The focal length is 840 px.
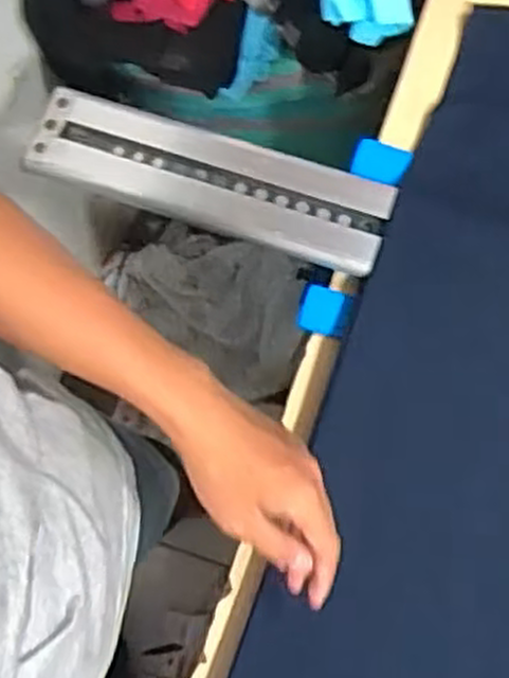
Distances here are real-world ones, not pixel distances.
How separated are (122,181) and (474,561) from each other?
453 millimetres

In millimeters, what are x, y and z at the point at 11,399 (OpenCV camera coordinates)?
(-145, 36, 527)

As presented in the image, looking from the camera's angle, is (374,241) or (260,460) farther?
(374,241)

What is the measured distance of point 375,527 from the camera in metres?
0.724

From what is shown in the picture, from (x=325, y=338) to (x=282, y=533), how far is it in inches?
8.05

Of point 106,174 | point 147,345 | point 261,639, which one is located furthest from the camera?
point 106,174

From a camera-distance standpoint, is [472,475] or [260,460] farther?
[472,475]

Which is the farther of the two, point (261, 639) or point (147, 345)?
point (261, 639)

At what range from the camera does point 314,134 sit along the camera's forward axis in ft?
3.650

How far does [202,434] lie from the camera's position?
565 mm

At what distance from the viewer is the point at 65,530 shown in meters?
0.516

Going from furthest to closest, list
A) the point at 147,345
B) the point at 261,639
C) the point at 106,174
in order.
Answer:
the point at 106,174, the point at 261,639, the point at 147,345

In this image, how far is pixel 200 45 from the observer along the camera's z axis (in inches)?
40.86

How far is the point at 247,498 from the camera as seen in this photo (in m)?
0.572

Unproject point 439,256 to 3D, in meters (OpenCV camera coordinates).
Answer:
(0.160, -0.071, 0.711)

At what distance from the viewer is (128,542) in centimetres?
63.4

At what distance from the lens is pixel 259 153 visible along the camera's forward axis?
75.8 cm

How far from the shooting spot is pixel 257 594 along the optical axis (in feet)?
2.308

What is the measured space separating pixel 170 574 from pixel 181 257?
0.525 m

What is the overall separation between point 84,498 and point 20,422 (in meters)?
0.064

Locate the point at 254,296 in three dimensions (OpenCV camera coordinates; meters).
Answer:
(0.003, -0.074, 1.430)

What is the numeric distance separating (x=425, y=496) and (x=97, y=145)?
1.405 ft

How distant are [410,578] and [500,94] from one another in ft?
1.409
